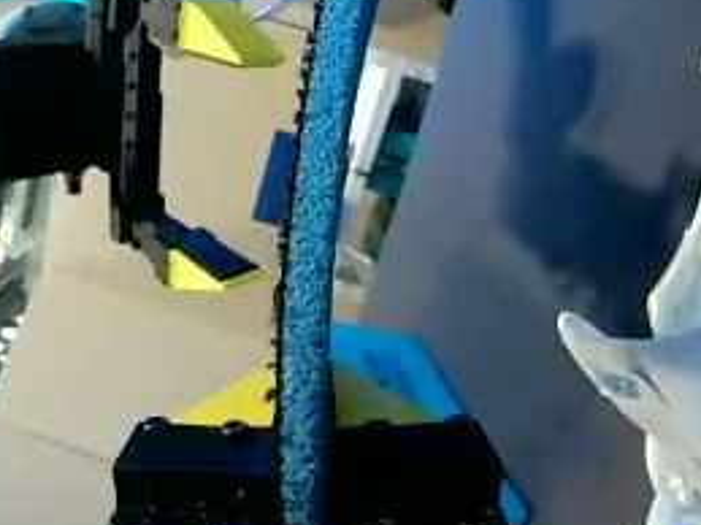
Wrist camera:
Between the spot at pixel column 558, row 255 and the spot at pixel column 217, row 307, which is further from where the shot was taken?
the spot at pixel column 217, row 307
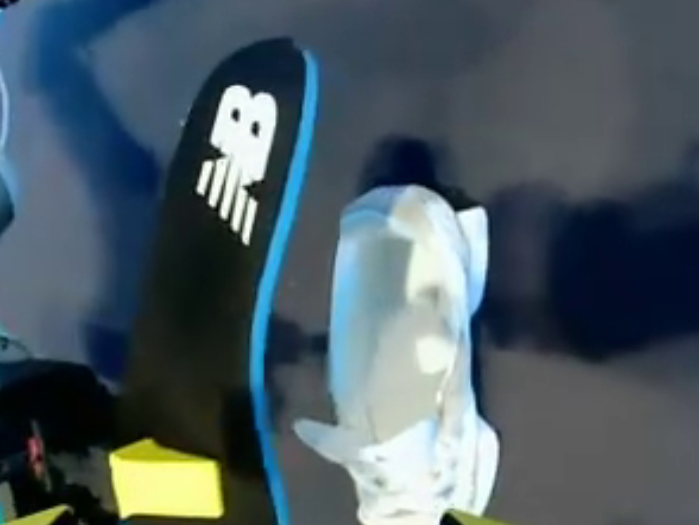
Between the spot at pixel column 58, row 3 and the spot at pixel column 612, row 108, which is further from where the shot was taken?
the spot at pixel column 58, row 3
